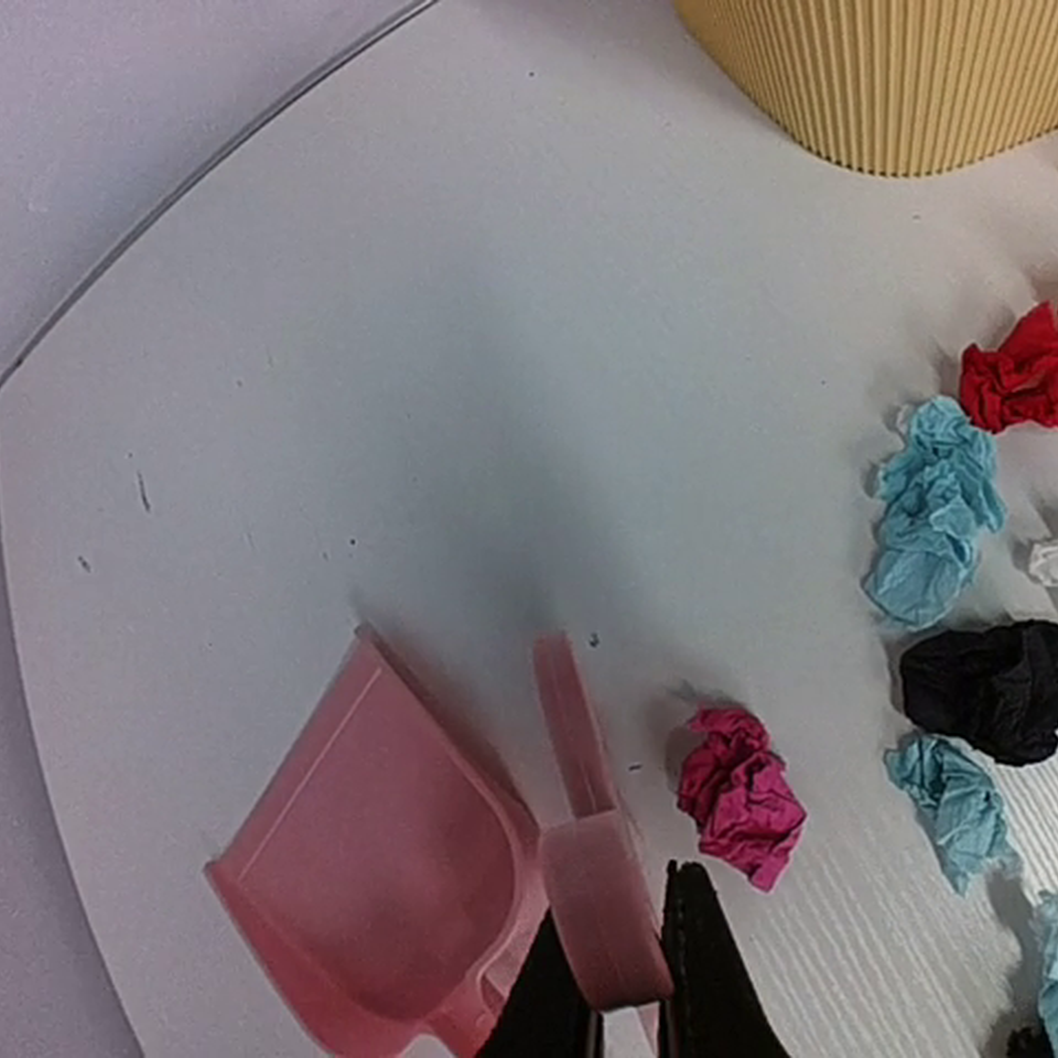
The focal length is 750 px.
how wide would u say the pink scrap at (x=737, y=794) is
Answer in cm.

about 3.3 centimetres

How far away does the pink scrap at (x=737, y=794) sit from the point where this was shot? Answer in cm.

about 22.0 centimetres

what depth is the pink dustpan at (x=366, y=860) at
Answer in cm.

about 26.0 centimetres

